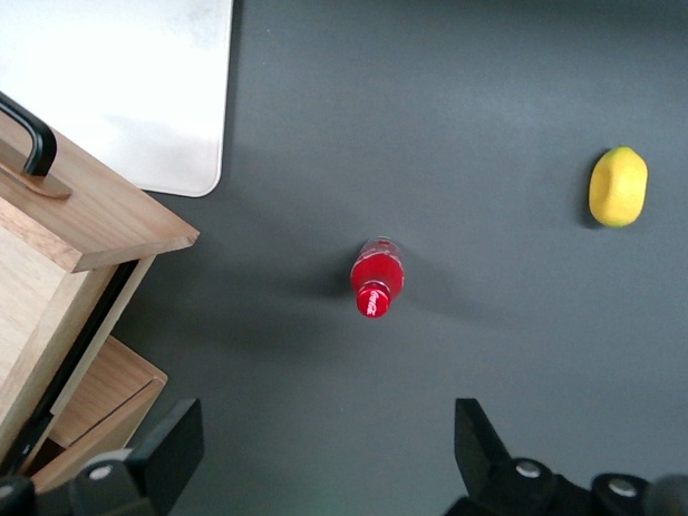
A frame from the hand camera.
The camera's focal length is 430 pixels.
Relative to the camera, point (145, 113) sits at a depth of 533 millimetres.
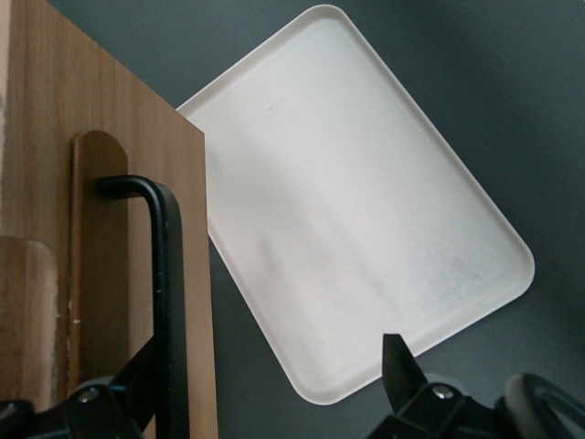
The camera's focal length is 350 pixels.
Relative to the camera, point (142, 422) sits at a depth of 115 millimetres.
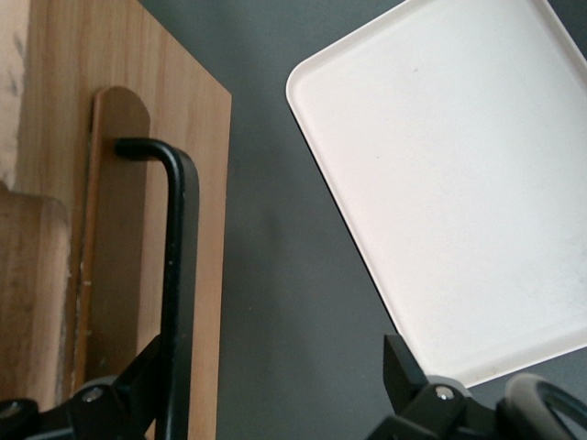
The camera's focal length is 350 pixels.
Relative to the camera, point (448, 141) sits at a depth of 368 millimetres.
